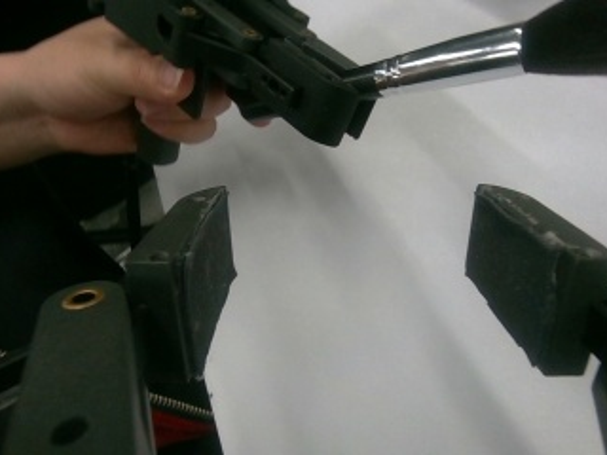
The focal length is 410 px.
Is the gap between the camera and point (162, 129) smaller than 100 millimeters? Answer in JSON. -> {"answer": false}
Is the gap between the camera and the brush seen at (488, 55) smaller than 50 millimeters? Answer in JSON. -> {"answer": false}
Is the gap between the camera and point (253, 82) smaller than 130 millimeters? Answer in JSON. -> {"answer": false}
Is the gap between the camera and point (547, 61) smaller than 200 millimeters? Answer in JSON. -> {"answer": true}
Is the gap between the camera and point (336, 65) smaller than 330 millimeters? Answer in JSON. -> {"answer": true}
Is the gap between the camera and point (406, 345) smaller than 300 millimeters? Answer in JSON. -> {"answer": true}
